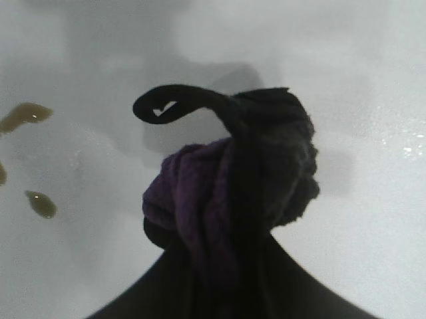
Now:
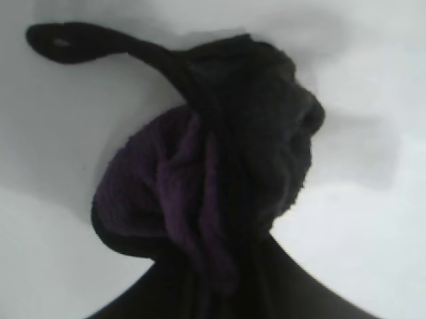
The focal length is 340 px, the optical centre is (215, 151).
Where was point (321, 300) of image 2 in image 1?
on the gripper
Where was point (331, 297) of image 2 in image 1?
on the gripper
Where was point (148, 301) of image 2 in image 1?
on the gripper
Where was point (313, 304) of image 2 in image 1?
on the gripper
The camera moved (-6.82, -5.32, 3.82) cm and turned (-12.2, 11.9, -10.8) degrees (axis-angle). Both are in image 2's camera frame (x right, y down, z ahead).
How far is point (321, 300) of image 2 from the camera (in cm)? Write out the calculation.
Match in image 1: it moves with the camera, so can't triangulate
Estimated depth ≈ 6.8 cm
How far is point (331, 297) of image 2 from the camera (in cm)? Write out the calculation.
Match in image 1: it moves with the camera, so can't triangulate
Estimated depth ≈ 7.0 cm
